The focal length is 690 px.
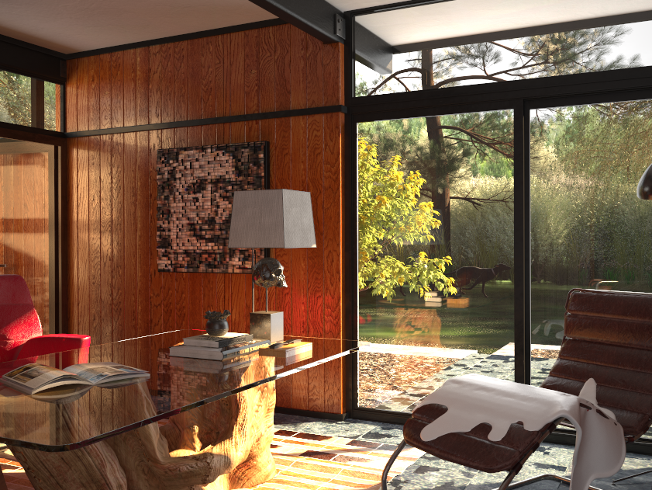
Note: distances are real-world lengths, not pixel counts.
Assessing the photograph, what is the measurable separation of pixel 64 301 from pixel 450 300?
10.0ft

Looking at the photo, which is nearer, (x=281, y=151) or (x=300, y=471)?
(x=300, y=471)

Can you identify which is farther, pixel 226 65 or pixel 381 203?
pixel 226 65

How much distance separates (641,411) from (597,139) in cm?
157

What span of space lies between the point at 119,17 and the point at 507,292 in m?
3.00

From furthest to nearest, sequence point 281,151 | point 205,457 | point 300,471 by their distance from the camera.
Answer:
point 281,151 → point 300,471 → point 205,457

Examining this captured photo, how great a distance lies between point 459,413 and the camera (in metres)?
2.63

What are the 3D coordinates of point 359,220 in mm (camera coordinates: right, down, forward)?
(211, -157, 4336)

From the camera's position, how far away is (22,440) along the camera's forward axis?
1712 mm

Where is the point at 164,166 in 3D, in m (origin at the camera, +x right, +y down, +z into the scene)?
(-1.13, -0.55, 4.85)

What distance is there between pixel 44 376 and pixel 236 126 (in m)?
2.66

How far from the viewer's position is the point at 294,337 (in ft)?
11.5

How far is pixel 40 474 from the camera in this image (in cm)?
223

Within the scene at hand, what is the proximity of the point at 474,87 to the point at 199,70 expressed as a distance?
1949 millimetres

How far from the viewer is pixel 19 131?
499 centimetres

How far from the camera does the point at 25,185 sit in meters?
5.45

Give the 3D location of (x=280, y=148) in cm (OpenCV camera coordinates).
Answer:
(-30, -63, 451)

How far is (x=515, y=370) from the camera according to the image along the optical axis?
3897 mm

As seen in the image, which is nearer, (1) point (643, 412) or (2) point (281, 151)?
(1) point (643, 412)

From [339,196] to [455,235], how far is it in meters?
0.77

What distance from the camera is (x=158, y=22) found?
459 cm

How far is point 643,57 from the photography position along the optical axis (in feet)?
11.8

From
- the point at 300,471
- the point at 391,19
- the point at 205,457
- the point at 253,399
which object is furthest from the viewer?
the point at 391,19
